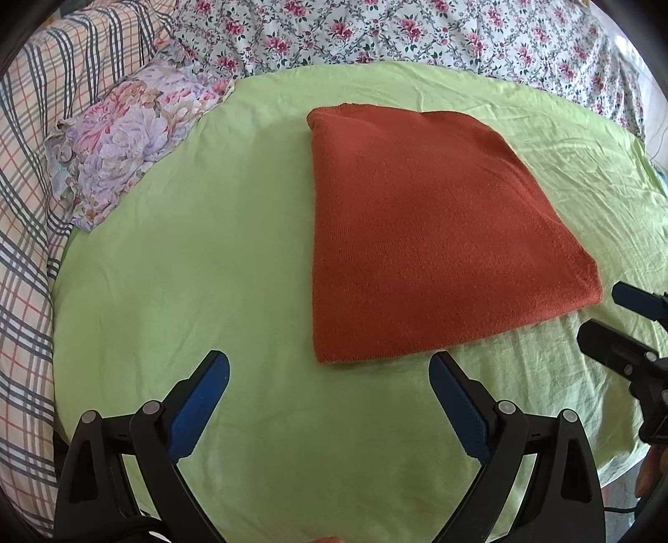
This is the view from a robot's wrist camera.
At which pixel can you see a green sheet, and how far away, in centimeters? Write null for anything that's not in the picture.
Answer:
188,259, 21.5 centimeters
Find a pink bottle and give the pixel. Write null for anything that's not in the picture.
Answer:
null
